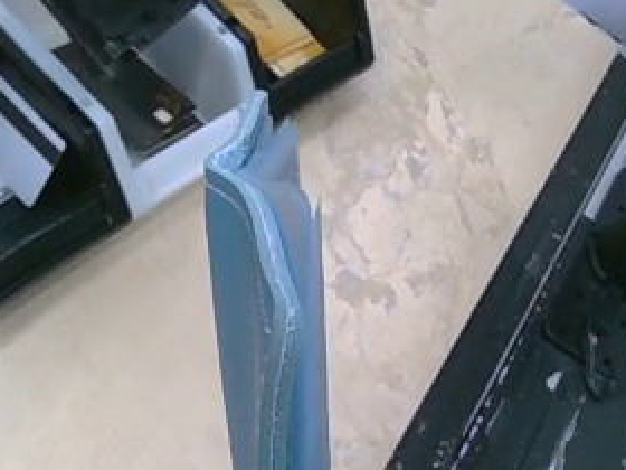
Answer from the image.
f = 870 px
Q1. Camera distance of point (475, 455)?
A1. 57.8 cm.

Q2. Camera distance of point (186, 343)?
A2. 56.2 cm.

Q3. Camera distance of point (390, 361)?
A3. 60.0 cm.

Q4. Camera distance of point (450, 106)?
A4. 74.1 cm.

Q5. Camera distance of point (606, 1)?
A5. 88.0 cm.

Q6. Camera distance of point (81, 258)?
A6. 57.3 cm.

